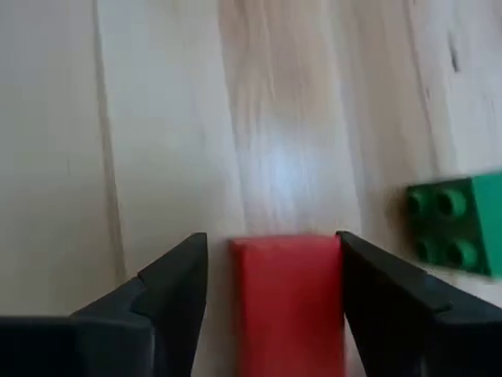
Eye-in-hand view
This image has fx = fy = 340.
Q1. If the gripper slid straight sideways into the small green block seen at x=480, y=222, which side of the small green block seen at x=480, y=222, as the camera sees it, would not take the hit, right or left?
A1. Right.

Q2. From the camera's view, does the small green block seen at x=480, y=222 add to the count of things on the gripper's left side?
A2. No.

